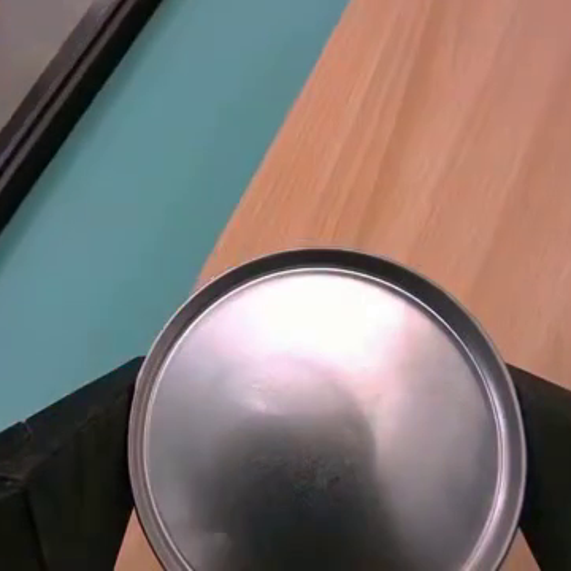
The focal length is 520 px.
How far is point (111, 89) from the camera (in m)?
0.358
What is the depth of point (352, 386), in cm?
8.9
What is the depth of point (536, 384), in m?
0.091
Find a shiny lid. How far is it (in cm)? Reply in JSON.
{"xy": [325, 452], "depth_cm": 8.6}
